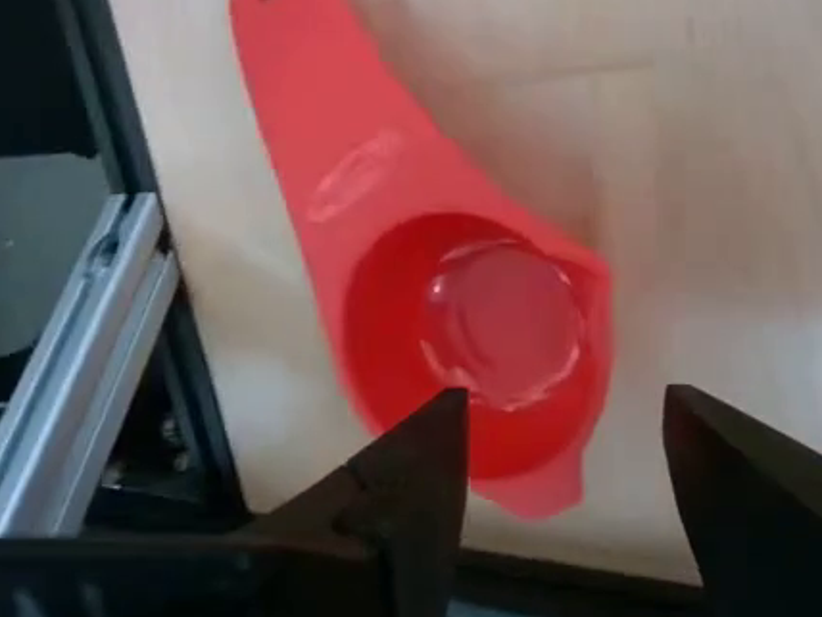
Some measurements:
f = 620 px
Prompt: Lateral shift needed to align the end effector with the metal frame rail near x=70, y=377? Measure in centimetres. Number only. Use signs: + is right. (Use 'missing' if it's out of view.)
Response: -12

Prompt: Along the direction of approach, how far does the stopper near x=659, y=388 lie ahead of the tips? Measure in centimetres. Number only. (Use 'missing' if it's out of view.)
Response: missing

